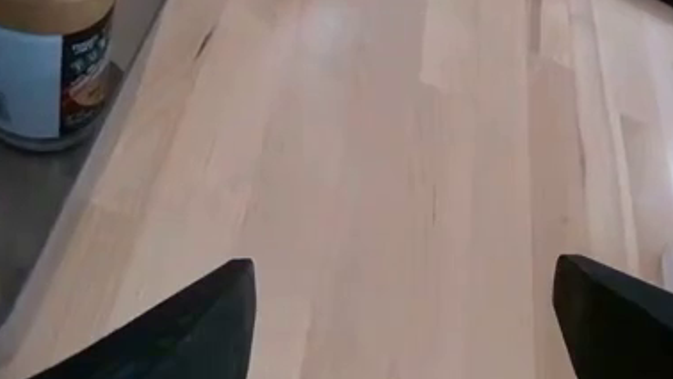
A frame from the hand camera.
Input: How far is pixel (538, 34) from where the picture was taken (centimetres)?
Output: about 49.3 centimetres
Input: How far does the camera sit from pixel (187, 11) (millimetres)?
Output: about 362 millimetres
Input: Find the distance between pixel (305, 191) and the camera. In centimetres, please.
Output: about 33.5 centimetres
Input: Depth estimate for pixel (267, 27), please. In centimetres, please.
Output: about 38.1 centimetres
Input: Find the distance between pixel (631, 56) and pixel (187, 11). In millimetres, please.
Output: about 407 millimetres
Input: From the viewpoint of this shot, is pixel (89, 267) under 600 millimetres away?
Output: yes
